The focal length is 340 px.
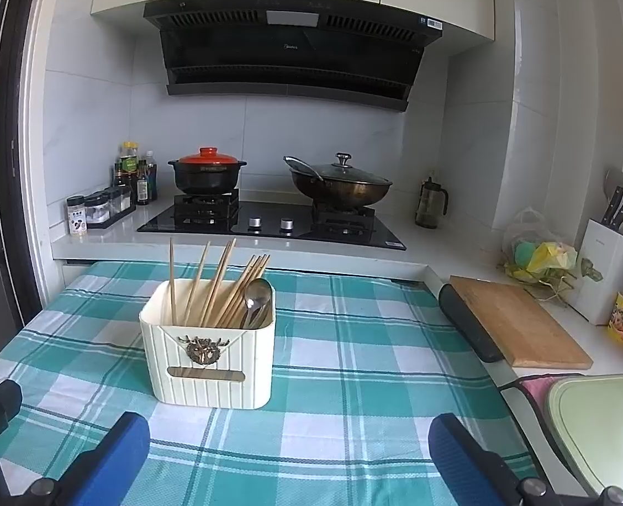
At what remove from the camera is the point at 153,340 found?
0.349 metres

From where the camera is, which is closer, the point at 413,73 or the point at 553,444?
the point at 553,444

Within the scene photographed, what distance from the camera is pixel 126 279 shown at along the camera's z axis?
2.321 ft

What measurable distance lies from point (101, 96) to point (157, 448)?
1141 millimetres

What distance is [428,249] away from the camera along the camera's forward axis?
3.190ft

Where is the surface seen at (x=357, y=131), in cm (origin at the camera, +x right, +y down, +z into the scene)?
(18.3, -48.7, 128.1)

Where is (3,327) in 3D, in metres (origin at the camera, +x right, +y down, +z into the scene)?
(-1.019, 0.192, 0.758)

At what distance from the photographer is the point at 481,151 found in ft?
3.199

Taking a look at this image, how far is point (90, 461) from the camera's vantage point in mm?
67

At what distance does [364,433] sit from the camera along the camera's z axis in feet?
1.247

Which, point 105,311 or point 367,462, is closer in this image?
point 367,462

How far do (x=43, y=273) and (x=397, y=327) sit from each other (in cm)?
91.6

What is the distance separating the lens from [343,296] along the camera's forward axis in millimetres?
738

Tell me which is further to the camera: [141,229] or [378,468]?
[141,229]

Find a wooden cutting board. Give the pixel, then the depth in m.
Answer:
(521, 327), 0.532 m

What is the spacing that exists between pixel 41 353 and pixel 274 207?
924 millimetres

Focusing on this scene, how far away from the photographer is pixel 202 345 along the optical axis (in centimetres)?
35.4

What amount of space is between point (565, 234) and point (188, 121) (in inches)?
53.55

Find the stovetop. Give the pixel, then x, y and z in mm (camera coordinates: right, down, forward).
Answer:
(272, 225), at (-114, -84, 1006)
